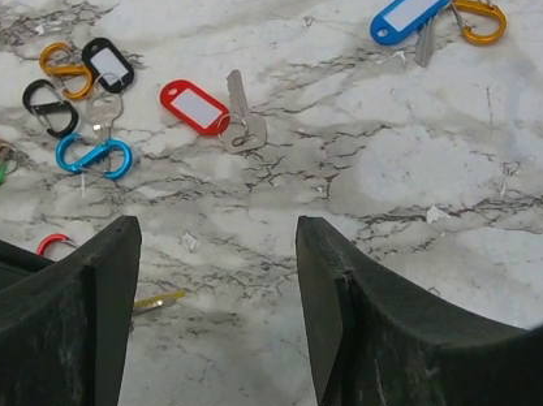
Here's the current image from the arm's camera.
The red-tagged key @ (184, 99) sits, compared with the red carabiner @ (57, 238), to the right in the photo.
In this shot, the vertical image direction of the blue carabiner @ (100, 151) with respect to the red carabiner @ (57, 238) is up.
direction to move the red-tagged key @ (184, 99) to reach the blue carabiner @ (100, 151), left or right: left
